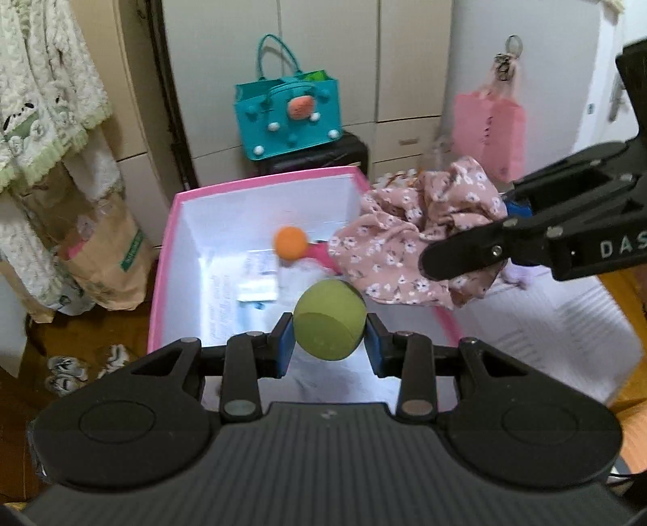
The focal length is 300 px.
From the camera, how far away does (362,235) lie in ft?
0.525

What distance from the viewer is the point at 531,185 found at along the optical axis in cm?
14.4

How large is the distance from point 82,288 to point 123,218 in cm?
29.0

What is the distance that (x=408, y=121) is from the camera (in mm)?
1147

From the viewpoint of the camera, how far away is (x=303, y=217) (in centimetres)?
36.0

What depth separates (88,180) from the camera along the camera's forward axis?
2.561 feet

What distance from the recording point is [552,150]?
2.263ft

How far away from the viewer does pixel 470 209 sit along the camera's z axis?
13.0cm

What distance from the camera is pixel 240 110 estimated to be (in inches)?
27.68

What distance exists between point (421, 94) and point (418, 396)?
126.3 cm

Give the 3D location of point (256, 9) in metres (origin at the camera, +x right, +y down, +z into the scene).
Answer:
(-0.206, -0.714, 0.667)

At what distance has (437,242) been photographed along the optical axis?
138mm

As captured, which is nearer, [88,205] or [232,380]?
[232,380]

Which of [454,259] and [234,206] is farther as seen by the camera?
[234,206]

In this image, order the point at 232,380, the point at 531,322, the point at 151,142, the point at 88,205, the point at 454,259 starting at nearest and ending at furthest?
1. the point at 232,380
2. the point at 454,259
3. the point at 531,322
4. the point at 88,205
5. the point at 151,142

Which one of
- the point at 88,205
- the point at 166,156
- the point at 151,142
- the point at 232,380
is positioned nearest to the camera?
the point at 232,380

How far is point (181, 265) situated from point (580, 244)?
0.304m

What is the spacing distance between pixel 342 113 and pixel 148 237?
0.959 m

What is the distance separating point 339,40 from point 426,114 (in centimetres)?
51.5

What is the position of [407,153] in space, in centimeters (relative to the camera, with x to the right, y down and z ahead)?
(36.0, -43.0, 125.9)

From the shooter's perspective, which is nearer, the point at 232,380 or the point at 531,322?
the point at 232,380

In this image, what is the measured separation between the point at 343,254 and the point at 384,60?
104.9cm

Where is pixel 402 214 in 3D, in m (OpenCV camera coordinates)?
(0.041, -0.020, 0.160)
